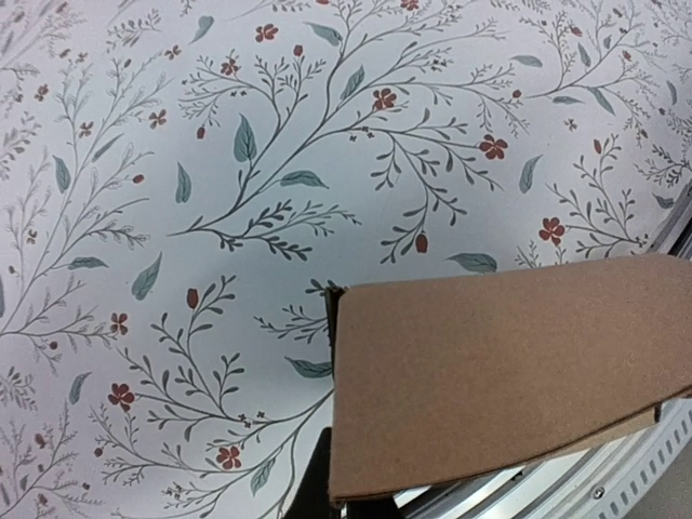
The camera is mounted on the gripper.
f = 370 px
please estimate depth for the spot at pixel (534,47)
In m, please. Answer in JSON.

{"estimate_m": 0.219}

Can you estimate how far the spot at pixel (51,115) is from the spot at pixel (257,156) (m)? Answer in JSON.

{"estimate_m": 0.185}

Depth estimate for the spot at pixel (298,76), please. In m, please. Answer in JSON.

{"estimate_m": 0.213}

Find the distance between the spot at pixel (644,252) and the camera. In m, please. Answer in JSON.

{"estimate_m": 0.202}

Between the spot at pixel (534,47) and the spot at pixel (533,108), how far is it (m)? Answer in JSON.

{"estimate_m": 0.058}

